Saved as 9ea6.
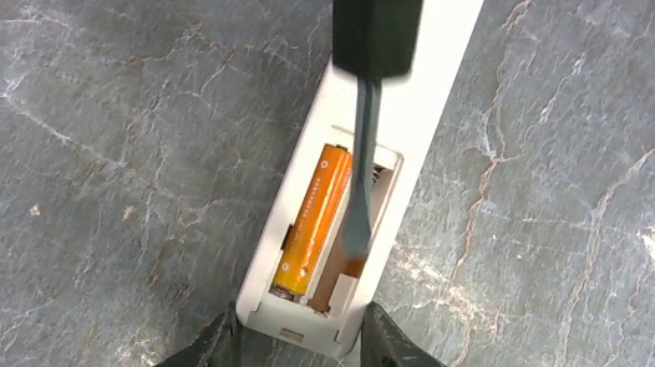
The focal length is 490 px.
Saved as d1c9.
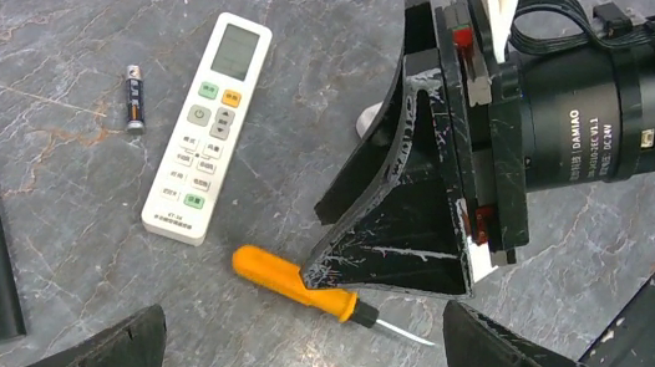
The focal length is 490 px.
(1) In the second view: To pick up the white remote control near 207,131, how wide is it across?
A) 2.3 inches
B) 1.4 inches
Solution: B
